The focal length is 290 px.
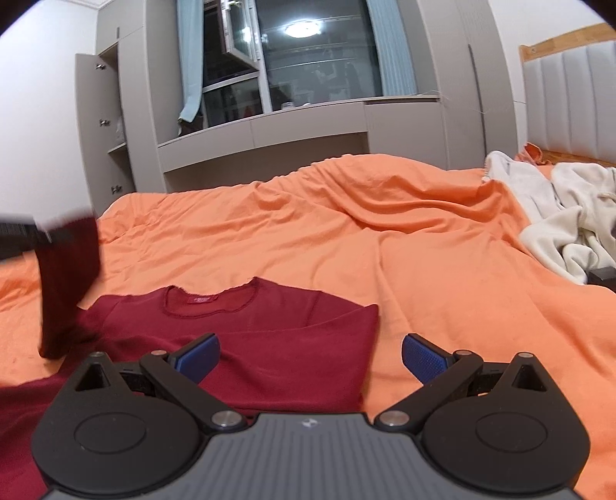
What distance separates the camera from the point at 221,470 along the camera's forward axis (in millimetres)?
40

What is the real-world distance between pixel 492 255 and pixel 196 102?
6.823 feet

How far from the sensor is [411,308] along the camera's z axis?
29.8 cm

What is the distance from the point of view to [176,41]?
1570 millimetres

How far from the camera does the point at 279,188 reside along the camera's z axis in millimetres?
785

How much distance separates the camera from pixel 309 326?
32.9 centimetres

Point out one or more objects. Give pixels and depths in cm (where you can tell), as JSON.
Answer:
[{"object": "red shirt", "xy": [270, 346], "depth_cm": 29.6}, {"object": "orange bedspread", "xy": [424, 269], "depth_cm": 36.2}, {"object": "raised sleeve", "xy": [67, 284]}]

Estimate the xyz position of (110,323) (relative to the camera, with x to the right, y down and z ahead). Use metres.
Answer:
(-0.326, 0.090, 0.377)

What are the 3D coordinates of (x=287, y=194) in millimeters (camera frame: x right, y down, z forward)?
(-65, -198, 748)

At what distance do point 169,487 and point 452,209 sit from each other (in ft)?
2.094

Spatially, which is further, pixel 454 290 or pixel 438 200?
pixel 438 200

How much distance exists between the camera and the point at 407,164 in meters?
0.652

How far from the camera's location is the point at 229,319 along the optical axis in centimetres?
35.4

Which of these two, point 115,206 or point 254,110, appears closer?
point 115,206

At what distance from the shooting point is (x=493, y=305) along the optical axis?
0.819 ft

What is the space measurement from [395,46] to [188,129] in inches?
61.87

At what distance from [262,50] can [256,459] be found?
8.361 feet

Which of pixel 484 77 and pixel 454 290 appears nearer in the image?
pixel 454 290
